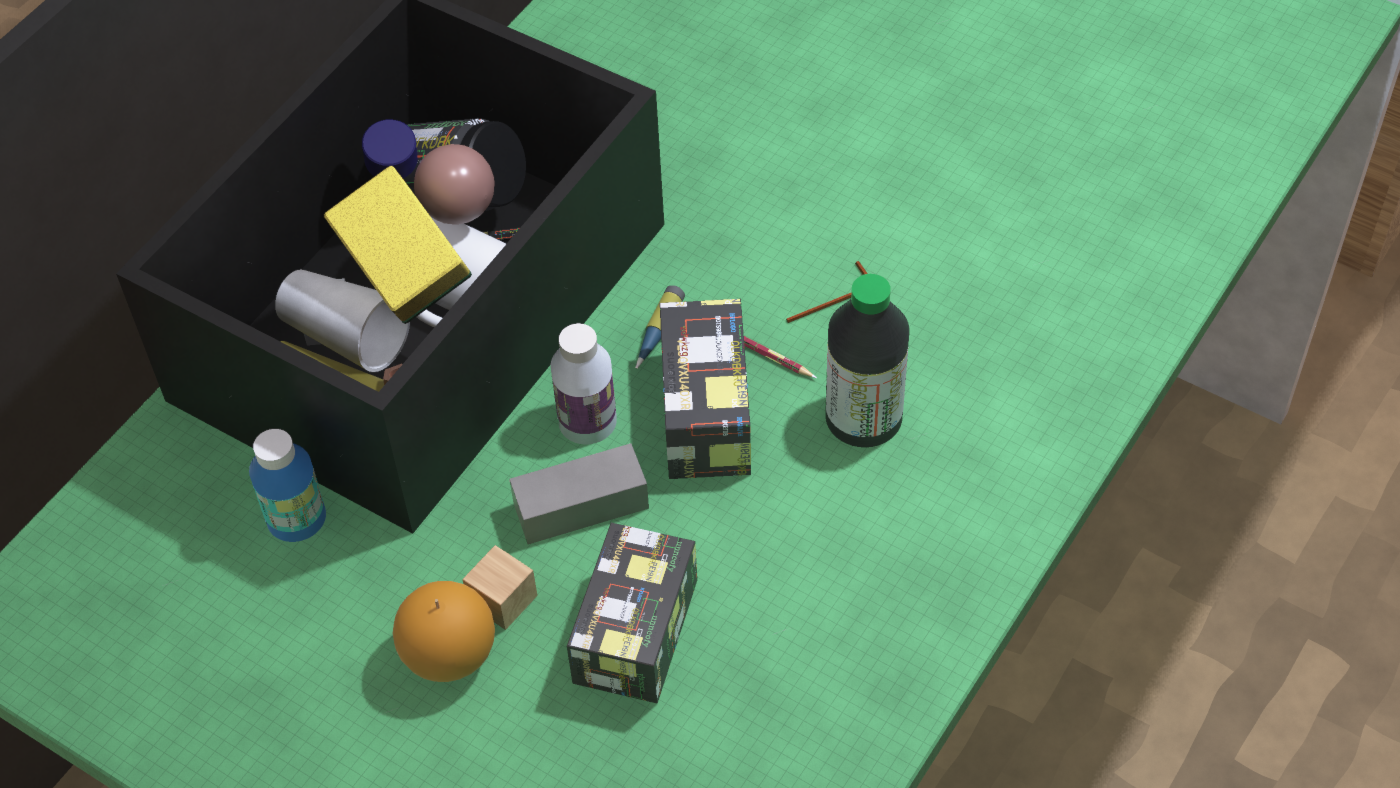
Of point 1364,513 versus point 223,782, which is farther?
point 1364,513

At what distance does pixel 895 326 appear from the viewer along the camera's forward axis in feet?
5.543

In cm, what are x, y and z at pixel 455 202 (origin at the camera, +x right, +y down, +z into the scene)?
(-20.1, -15.7, 177.9)

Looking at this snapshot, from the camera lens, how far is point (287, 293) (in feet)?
5.866

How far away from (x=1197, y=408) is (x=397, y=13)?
1204 millimetres

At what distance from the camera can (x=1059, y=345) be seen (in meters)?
1.842

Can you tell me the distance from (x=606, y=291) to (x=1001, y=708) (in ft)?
2.605

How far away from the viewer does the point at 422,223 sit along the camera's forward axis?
172.9 centimetres

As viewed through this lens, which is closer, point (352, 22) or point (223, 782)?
point (223, 782)

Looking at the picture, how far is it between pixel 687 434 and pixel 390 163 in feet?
1.170

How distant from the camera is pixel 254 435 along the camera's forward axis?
5.840 ft

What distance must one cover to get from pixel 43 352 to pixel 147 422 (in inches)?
10.26

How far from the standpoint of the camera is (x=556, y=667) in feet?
5.483

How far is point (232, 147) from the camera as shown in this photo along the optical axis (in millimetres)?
2144

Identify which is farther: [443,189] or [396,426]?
[443,189]

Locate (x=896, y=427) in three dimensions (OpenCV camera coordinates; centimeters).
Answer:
(16.2, 2.8, 178.4)

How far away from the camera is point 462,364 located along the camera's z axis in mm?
1696
